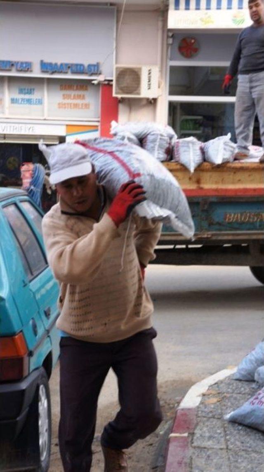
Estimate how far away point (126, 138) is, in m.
7.168
